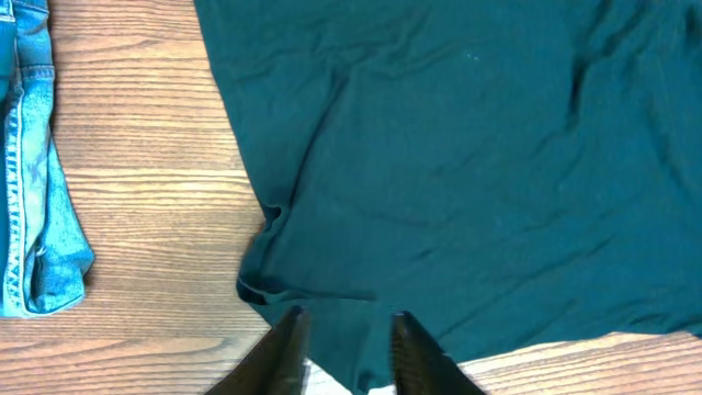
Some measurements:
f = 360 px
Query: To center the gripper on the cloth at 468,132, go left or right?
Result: Right.
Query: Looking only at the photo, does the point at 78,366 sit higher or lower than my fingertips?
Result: Lower.
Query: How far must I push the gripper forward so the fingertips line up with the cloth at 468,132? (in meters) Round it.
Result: About 0.28 m.
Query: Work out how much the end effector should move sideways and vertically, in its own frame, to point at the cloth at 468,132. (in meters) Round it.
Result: 0.12 m to the right, 0.03 m down.
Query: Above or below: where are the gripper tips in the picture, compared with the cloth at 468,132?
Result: Below.
